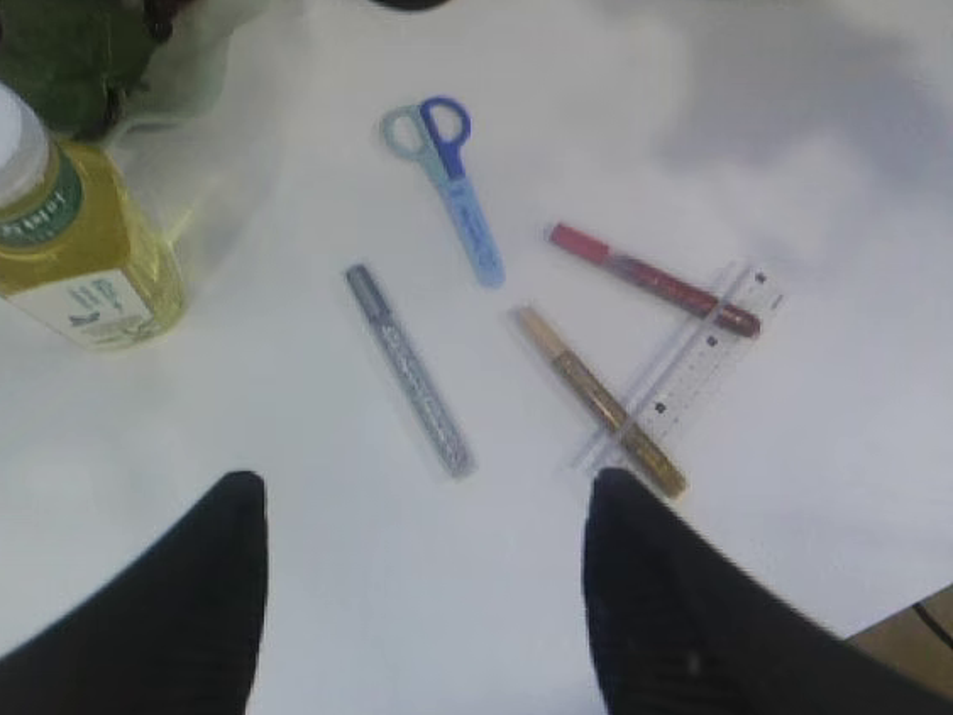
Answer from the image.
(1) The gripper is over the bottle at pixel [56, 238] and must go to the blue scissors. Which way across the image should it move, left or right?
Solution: right
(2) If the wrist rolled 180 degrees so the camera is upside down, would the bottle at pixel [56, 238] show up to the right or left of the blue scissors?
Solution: right
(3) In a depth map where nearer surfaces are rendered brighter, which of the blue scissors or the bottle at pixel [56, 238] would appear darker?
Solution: the blue scissors
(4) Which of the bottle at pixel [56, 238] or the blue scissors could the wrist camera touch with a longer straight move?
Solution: the blue scissors
